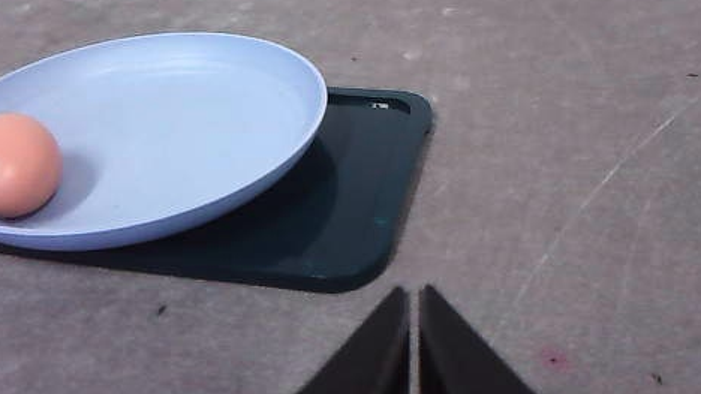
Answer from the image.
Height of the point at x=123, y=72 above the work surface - 1.8 cm
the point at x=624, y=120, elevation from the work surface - 0.0 cm
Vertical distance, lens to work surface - 21.0 cm
